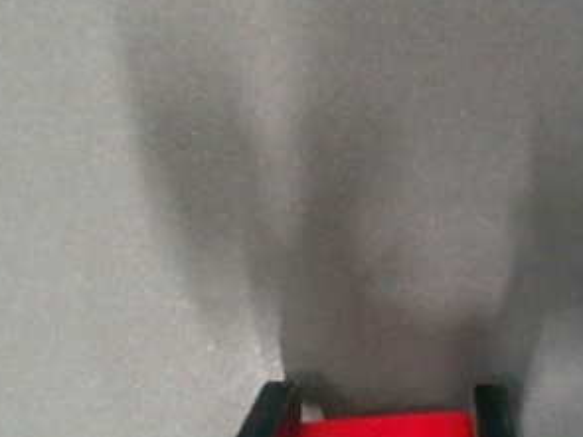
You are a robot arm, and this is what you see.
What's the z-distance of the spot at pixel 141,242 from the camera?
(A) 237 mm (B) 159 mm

(B) 159 mm

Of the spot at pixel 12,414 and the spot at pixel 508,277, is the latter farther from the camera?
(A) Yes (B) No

(B) No

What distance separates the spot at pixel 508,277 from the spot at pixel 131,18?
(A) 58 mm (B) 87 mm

(B) 87 mm

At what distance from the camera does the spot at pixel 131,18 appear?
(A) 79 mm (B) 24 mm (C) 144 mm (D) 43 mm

(C) 144 mm

